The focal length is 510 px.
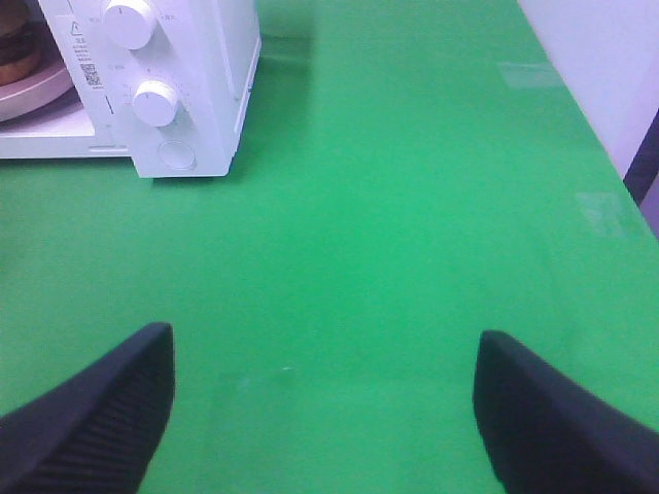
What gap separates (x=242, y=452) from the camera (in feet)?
1.136

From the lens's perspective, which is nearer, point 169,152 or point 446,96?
point 169,152

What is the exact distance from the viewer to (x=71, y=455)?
0.071m

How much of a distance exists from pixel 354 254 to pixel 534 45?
44.4cm

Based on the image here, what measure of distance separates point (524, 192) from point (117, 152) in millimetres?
414

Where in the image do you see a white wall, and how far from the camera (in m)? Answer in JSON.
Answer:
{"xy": [607, 72], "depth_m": 0.558}

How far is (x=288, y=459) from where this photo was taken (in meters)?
0.341

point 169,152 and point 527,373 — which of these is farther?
point 169,152

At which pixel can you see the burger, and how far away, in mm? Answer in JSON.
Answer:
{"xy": [15, 60], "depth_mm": 589}

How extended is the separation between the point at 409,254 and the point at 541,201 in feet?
0.482

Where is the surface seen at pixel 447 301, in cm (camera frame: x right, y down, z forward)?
(9.6, 6.0, 42.2)

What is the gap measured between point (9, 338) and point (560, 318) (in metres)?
0.437

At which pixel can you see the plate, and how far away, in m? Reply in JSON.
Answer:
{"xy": [36, 98], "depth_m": 0.535}

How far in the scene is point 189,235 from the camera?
0.485m

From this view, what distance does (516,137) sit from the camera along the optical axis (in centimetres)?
56.8

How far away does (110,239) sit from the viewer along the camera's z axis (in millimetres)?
486

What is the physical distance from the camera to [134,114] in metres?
0.466

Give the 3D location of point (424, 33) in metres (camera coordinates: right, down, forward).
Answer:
(0.136, -0.278, 0.741)

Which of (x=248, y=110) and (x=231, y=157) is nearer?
(x=231, y=157)

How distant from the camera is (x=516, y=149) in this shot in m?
0.553
